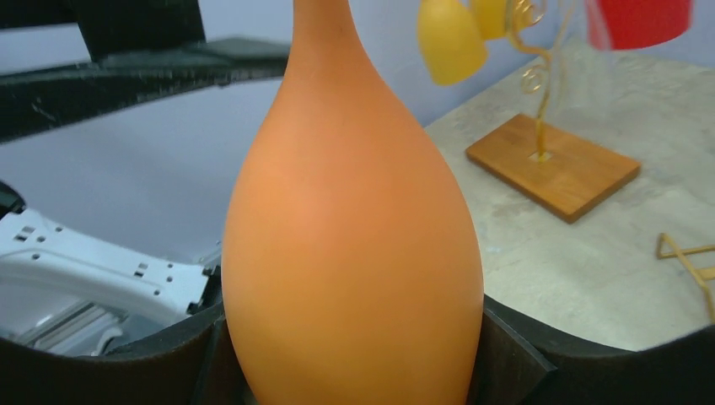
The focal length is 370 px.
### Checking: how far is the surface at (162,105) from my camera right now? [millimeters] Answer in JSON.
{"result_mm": 561}

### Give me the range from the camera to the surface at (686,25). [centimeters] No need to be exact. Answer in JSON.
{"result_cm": 35}

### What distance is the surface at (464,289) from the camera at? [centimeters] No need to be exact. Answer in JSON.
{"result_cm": 8}

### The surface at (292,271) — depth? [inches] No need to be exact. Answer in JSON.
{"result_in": 3}

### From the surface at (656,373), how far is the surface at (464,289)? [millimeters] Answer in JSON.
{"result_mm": 39}

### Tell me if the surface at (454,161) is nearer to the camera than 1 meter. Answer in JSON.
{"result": true}

